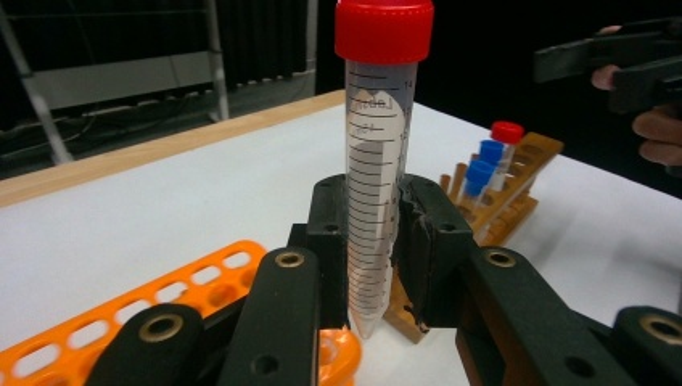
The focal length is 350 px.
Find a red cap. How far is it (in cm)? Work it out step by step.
Location: (382, 34)
Edges: (335, 32), (430, 32)
Size in pixels = 430 - 335 = 95 px
Physical size ≈ 1.9 cm
Distance from the camera = focal length · physical size / size in pixels = 350 · 1.9 / 95 = 7.0 cm
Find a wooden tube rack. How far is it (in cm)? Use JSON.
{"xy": [541, 150], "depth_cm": 33.5}
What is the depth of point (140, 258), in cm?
29.8
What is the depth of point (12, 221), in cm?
32.3
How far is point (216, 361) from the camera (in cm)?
6.3
